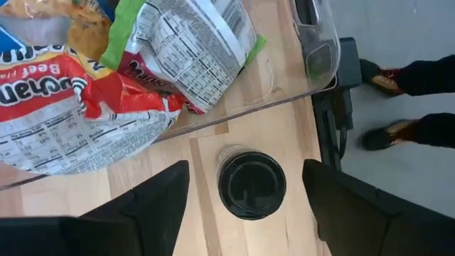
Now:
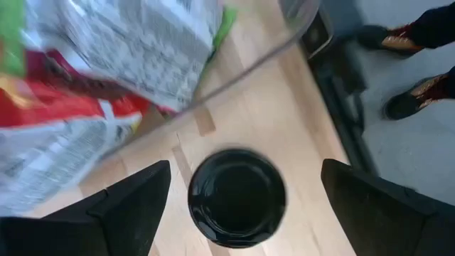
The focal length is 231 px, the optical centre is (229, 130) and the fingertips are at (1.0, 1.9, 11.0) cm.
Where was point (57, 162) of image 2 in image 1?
[129, 138]
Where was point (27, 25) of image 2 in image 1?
[131, 34]
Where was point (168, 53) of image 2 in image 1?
[216, 69]
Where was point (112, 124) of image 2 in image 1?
[168, 116]
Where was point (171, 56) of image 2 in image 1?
[217, 72]
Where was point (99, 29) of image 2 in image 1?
[177, 46]
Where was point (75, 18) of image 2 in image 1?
[163, 35]
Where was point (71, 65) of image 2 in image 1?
[147, 66]
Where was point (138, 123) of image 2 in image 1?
[177, 116]
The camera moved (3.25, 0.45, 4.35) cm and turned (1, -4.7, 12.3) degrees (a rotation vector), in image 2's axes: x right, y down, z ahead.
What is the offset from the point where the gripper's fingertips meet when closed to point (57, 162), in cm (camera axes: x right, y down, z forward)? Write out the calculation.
Match in image 1: (129, 138)
Lens distortion: small
Corrected for the turn = (129, 138) rotated by (-1, 4.7, -12.3) degrees = (155, 160)
Disparity in x = 155 - 57 = 98 px
Pixels from centre = 155 - 229 = -74 px
Depth = (focal length * move right - pixels from centre * move ahead) / disparity = (231 * 3.25 - (-74) * 4.35) / 98 = (750.75 - (-321.9)) / 98 = 1072.65 / 98 = 10.9 cm
Right of the camera = (x - centre x) * depth / focal length = (57 - 229) * 10.9 / 231 = -8.1 cm
Down from the camera = (y - centre y) * depth / focal length = (162 - 130) * 10.9 / 231 = 1.5 cm
Offset = (right, down, depth) - fingertips = (-8.1, 1.5, 10.9) - (1.0, 1.9, 11.0) = (-9.1, -0.4, -0.1) cm
Between the fingers? no
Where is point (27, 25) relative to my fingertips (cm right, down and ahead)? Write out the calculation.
Match in image 1: (131, 34)
Lens distortion: small
Corrected for the turn = (131, 34) rotated by (-1, 4.7, -12.3) degrees = (136, 62)
Disparity in x = 136 - 27 = 109 px
Pixels from centre = 136 - 229 = -93 px
Depth = (focal length * move right - pixels from centre * move ahead) / disparity = (231 * 3.25 - (-93) * 4.35) / 109 = (750.75 - (-404.55)) / 109 = 1155.3 / 109 = 10.6 cm
Right of the camera: about -9.4 cm
Down from the camera: about -4.9 cm
Offset = (right, down, depth) - fingertips = (-9.4, -4.9, 10.6) - (1.0, 1.9, 11.0) = (-10.4, -6.8, -0.4) cm
Between the fingers? no
